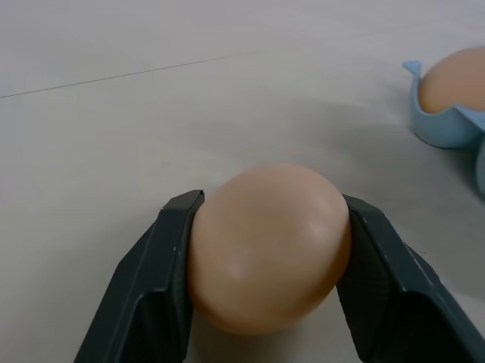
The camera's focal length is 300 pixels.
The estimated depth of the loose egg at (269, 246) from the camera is 6.6 cm.
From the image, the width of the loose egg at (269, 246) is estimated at 3.8 cm.
